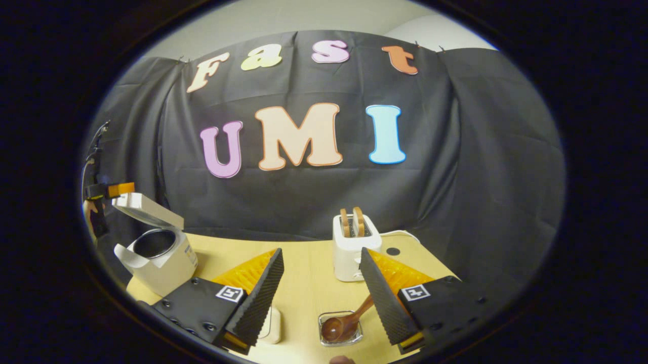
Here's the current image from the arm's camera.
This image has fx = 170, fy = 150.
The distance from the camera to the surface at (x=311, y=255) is 55.9 centimetres.
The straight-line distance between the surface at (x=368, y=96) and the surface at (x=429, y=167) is 49.2 centimetres.
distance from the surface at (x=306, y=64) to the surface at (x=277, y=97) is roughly 26.4 centimetres
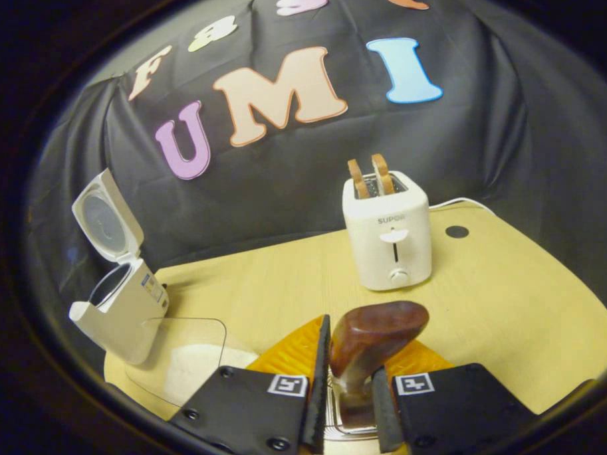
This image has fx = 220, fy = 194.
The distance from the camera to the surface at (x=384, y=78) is 45.4 centimetres.
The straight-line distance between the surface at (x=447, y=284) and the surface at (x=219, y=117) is 79.2 centimetres.
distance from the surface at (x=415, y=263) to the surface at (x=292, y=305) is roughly 23.3 centimetres
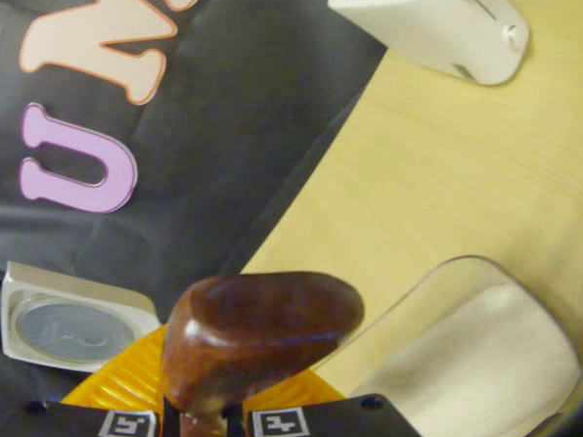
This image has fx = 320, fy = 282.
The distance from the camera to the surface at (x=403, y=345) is 30.9 centimetres.
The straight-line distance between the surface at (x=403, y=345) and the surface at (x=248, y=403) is 28.2 centimetres.
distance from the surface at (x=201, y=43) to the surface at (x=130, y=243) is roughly 55.3 centimetres
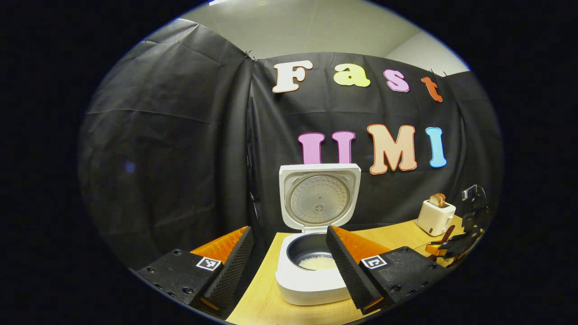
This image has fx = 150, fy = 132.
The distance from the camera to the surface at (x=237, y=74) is 71.9 centimetres.
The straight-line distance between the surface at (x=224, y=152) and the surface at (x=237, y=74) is 59.4 centimetres.
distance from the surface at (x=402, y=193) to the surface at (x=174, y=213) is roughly 111.2 centimetres
